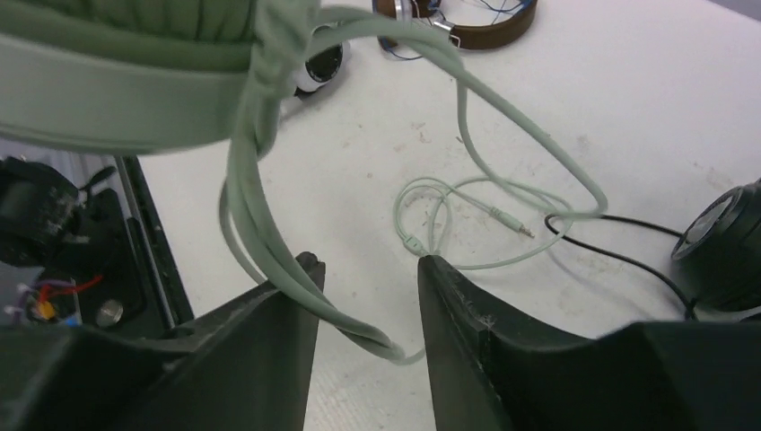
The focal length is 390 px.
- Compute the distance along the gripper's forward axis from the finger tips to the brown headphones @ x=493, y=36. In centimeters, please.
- 39.9 centimeters
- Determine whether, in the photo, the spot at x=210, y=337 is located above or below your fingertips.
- below
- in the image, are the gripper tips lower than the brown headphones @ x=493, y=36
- yes
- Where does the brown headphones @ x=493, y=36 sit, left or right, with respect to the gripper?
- right
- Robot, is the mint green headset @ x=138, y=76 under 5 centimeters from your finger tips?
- no
